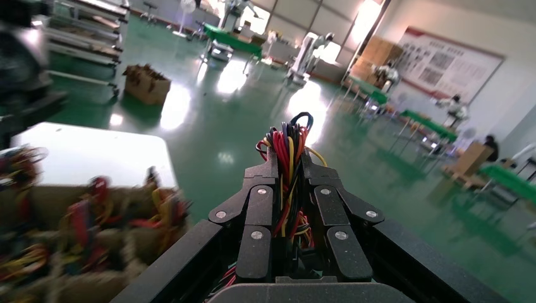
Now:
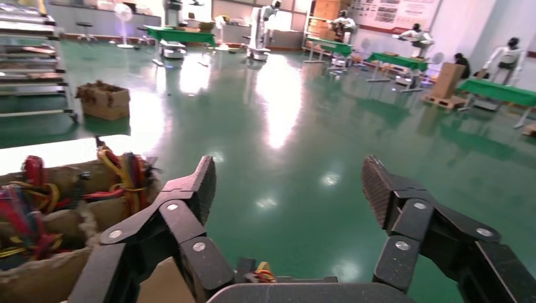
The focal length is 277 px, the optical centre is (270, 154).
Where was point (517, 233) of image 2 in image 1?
out of view
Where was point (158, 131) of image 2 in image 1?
[185, 127]
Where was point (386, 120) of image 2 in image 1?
[401, 177]
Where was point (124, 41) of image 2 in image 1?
[179, 30]
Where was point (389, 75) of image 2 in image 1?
[416, 134]
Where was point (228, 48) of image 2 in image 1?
[271, 62]
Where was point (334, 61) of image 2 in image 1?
[367, 105]
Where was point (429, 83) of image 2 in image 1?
[453, 155]
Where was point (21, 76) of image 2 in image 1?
[84, 44]
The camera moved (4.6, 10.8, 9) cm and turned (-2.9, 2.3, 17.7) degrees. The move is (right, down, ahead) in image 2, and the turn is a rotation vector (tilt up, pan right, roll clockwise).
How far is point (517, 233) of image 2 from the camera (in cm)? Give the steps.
Match in image 1: out of view, so can't triangulate
Depth by eye ≈ 236.8 cm
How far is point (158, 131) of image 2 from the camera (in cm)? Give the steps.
Match in image 1: (185, 127)
Lens distortion: small
With the camera's turn undone = (185, 127) rotated by (2.9, -2.3, -17.7) degrees = (166, 142)
Disparity in y = 142 - 131 = 11 px
Pixels from centre = 142 - 154 = -12 px
Depth = (focal length × move down - pixels from centre × move ahead) / disparity = (277 × 10.8 - (-12) × 9) / 11 = (2991.6 - (-108)) / 11 = 3099.6 / 11 = 281.8 cm
